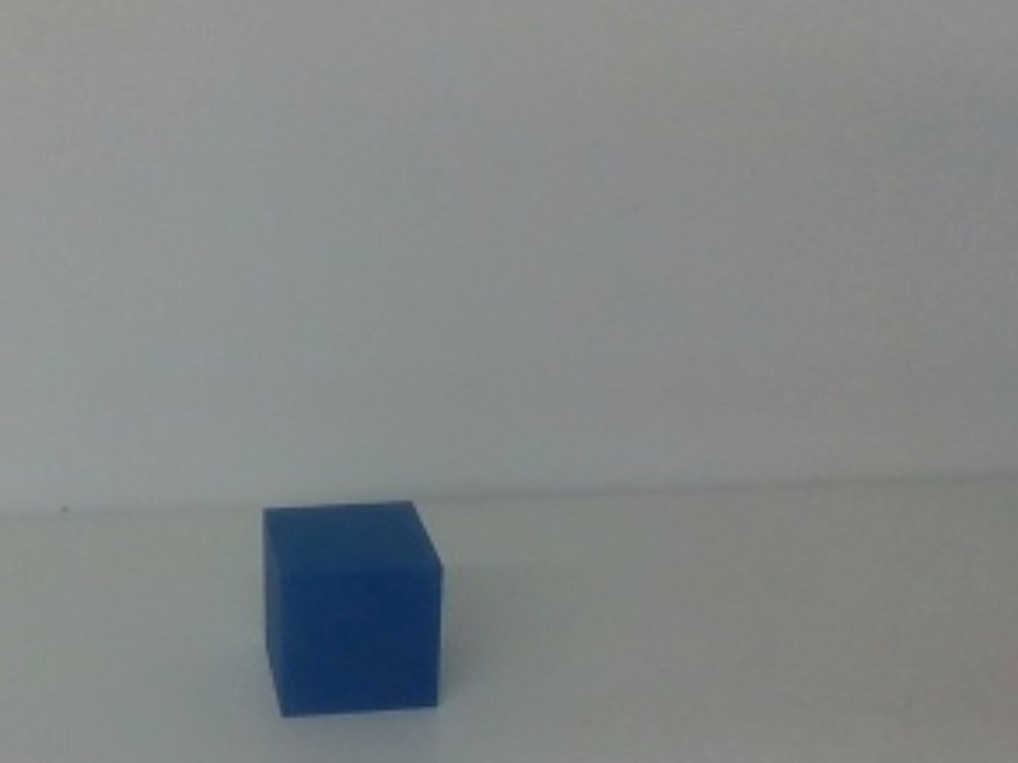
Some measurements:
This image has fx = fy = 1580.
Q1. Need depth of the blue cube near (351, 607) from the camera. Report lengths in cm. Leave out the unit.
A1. 49

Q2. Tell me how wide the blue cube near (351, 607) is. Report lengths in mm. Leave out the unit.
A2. 53

